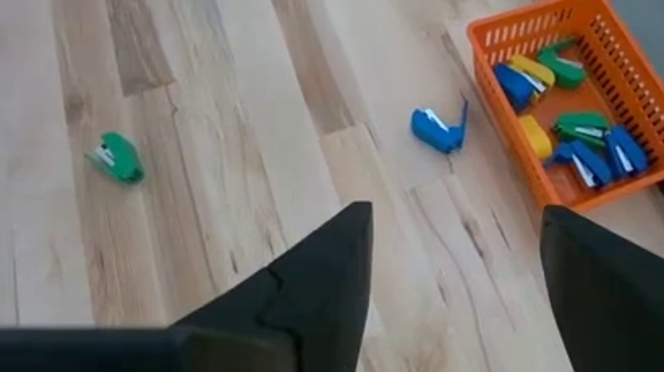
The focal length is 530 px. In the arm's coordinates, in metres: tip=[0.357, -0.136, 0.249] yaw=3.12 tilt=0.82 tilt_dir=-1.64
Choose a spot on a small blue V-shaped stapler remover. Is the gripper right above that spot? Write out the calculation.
Small blue V-shaped stapler remover: pixel (442, 135)
Spot straight below the gripper: (405, 339)
Gap right in the picture ~ 0.026 m
Gap up in the picture ~ 0.140 m
Picture right, in the arm's axes = (cos(yaw), sin(yaw)) = (cos(3.12), sin(3.12)) = (-1.000, 0.022)
Picture up, in the arm's axes = (-sin(yaw), cos(yaw)) = (-0.022, -1.000)
Move = gap right * picture right + gap up * picture up = 0.026 * (-1.000, 0.022) + 0.140 * (-0.022, -1.000) = (-0.029, -0.139) m
Goal = tip + move = (0.357, -0.136) + (-0.029, -0.139) = (0.328, -0.275) m
Length of the move = sqrt((-0.029)**2 + (-0.139)**2) = 0.142 m
Lined up (within 0.02 m)? 0.142 >= 0.02, so no
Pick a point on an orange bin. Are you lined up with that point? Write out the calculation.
Orange bin: pixel (622, 91)
Spot straight below the gripper: (405, 339)
Gap right in the picture ~ 0.162 m
Gap up in the picture ~ 0.176 m
Picture right, in the arm's axes = (cos(yaw), sin(yaw)) = (cos(3.12), sin(3.12)) = (-1.000, 0.022)
Picture up, in the arm's axes = (-sin(yaw), cos(yaw)) = (-0.022, -1.000)
Move = gap right * picture right + gap up * picture up = 0.162 * (-1.000, 0.022) + 0.176 * (-0.022, -1.000) = (-0.166, -0.172) m
Goal = tip + move = (0.357, -0.136) + (-0.166, -0.172) = (0.191, -0.308) m
Length of the move = sqrt((-0.166)**2 + (-0.172)**2) = 0.239 m
Lined up (within 0.02 m)? 0.239 >= 0.02, so no
